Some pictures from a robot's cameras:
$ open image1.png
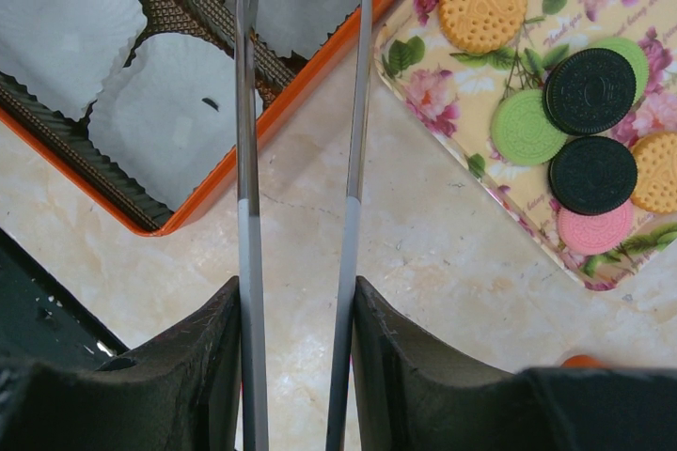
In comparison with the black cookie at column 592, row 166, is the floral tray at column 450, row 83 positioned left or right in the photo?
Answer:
left
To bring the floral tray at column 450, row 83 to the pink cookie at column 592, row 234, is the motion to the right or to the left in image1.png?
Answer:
right
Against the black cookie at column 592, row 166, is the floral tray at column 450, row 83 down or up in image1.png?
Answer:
up
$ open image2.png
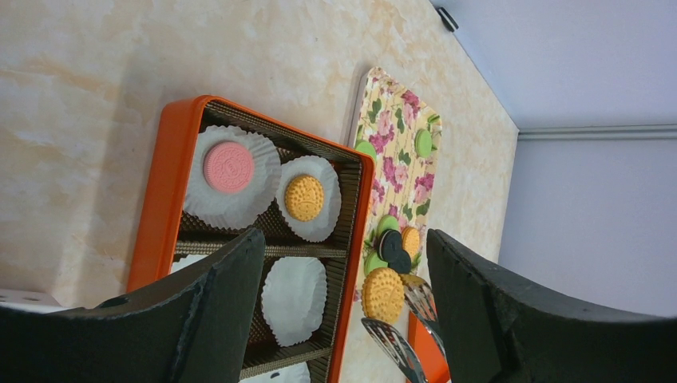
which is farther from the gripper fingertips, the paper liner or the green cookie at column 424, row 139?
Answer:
green cookie
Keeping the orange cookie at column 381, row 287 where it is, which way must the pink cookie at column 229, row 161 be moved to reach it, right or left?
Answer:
right
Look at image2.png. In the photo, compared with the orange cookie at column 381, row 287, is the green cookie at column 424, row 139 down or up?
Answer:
up
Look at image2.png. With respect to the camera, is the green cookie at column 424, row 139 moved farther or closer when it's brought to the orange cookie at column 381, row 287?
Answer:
closer
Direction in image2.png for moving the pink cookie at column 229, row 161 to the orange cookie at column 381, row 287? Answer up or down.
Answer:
down
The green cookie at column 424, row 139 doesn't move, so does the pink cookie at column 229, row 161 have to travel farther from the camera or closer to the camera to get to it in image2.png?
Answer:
farther
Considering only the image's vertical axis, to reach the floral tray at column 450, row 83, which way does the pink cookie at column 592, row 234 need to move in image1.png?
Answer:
up
